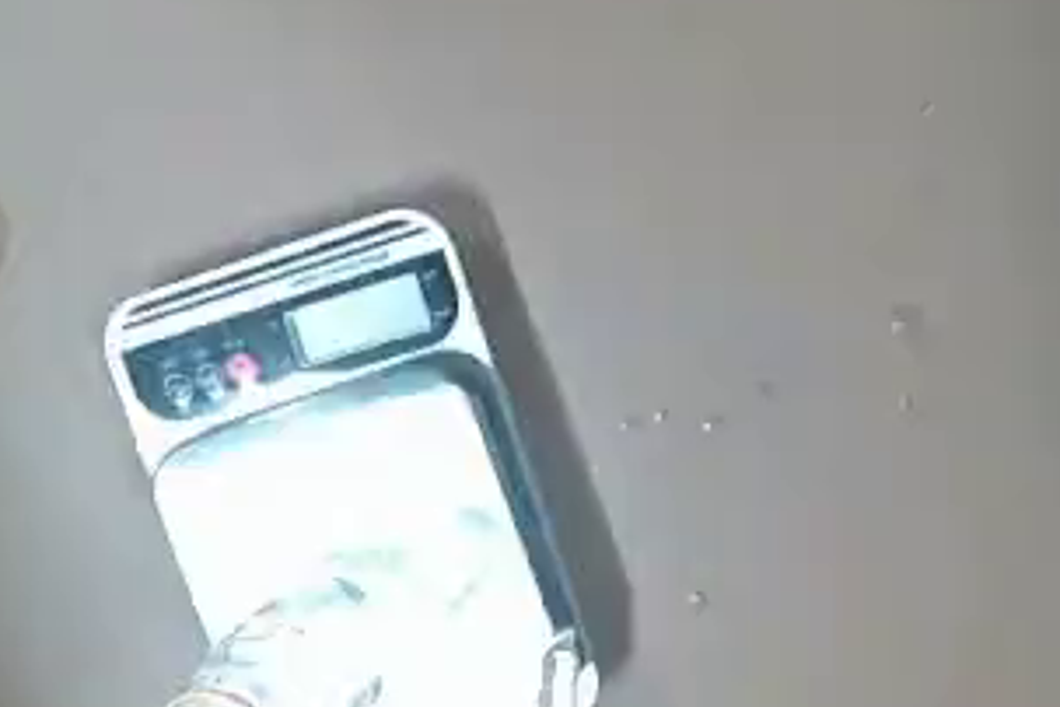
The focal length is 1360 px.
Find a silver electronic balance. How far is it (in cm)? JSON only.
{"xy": [313, 393], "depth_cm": 50.5}
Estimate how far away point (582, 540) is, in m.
0.521
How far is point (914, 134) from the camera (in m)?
0.467
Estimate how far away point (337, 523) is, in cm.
50.2
